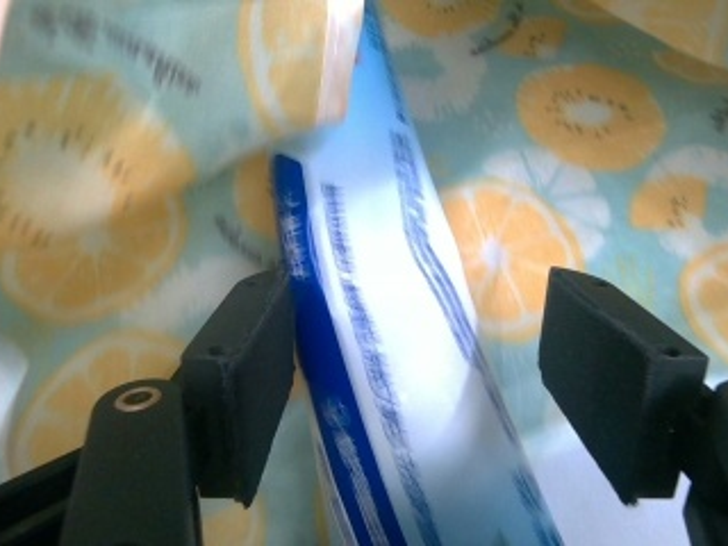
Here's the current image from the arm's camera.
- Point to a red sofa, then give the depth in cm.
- not in the image
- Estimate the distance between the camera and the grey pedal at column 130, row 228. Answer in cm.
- not in this picture
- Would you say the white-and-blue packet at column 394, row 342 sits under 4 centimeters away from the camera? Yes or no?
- no
